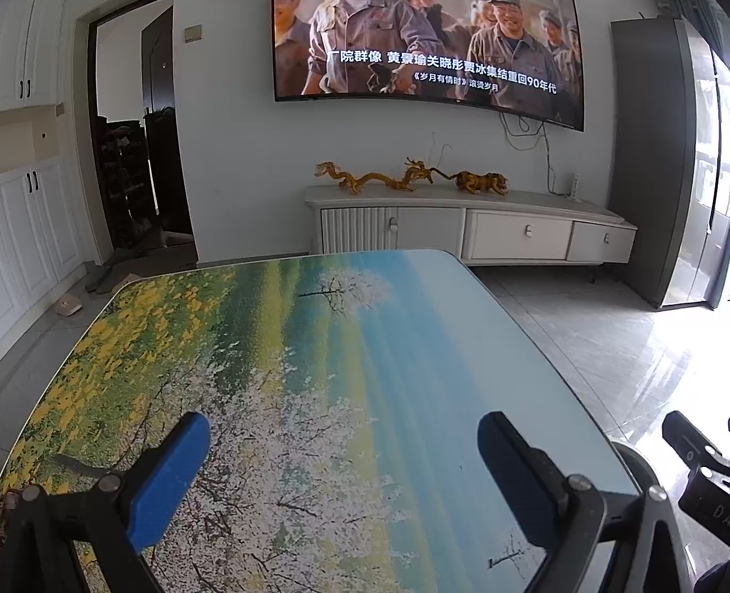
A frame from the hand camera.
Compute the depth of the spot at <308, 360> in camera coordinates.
31cm

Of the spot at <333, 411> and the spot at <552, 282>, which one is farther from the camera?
the spot at <552, 282>

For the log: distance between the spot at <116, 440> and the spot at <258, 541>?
16cm

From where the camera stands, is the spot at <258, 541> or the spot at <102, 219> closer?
the spot at <258, 541>

